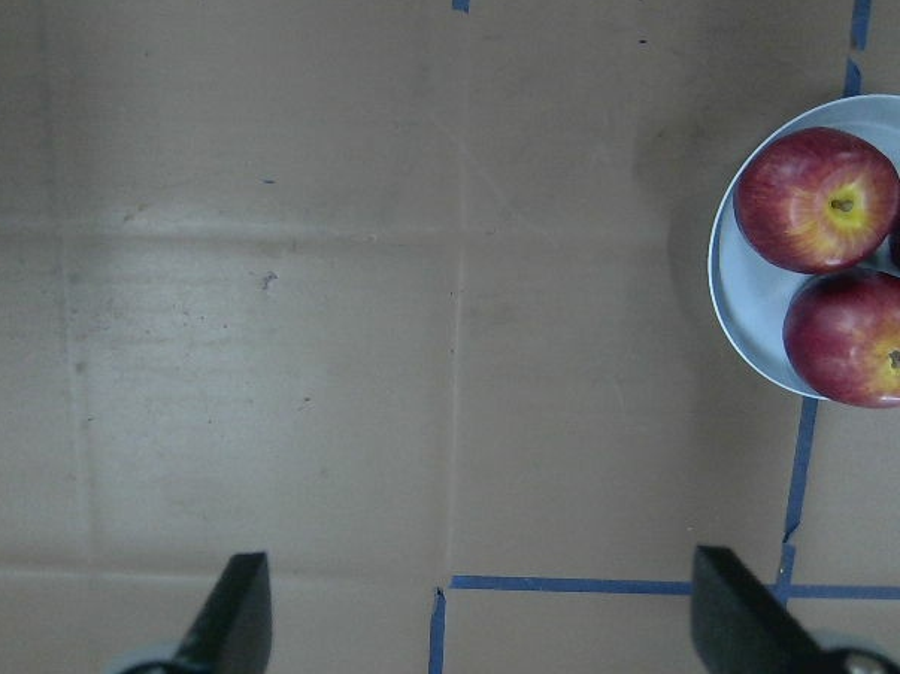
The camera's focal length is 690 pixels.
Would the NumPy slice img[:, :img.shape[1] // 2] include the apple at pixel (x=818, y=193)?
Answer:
no
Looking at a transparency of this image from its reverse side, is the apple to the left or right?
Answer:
left
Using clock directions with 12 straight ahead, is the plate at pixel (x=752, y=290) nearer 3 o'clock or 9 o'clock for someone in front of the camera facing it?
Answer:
9 o'clock
